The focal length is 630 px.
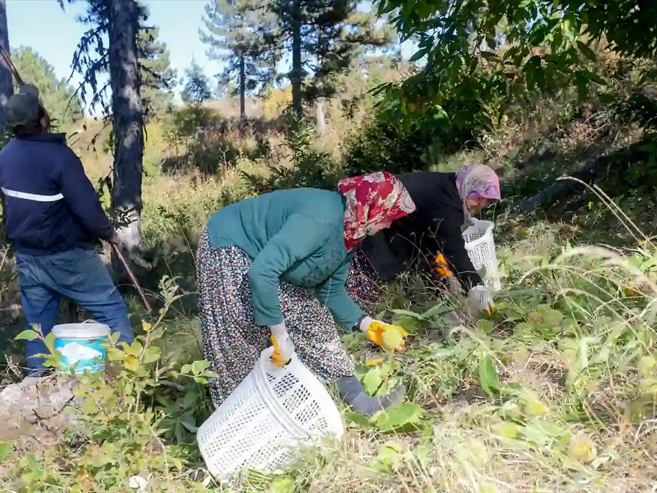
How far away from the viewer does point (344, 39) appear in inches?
754

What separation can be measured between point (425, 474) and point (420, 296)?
6.45 feet

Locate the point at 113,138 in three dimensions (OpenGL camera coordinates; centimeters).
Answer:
(-248, 125, -733)

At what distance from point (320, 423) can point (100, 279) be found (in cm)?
189

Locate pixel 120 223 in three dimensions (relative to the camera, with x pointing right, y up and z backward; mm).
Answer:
(-1890, 206, -5765)

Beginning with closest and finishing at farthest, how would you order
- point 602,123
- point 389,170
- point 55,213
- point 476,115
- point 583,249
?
point 583,249, point 55,213, point 476,115, point 602,123, point 389,170

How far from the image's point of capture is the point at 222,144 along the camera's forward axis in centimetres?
1715

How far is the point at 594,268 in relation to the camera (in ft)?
10.1

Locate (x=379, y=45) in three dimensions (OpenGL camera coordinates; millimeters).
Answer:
(1628, 6405, -19994)

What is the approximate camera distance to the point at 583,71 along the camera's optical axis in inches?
159

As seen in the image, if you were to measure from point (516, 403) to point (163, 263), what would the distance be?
5.90 metres

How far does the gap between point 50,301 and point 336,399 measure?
1.89 m

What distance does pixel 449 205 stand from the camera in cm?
348

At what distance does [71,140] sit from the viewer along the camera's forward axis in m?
22.0

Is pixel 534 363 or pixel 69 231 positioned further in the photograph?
pixel 69 231

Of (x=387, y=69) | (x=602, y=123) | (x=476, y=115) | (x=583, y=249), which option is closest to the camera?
(x=583, y=249)

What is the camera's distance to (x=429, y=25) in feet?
13.0

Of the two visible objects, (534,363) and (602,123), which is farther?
(602,123)

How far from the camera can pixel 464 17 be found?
3914 mm

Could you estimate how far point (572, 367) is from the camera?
2.17 m

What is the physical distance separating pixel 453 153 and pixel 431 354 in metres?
7.42

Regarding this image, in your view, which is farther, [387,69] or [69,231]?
[387,69]

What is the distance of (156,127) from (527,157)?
17.2 meters
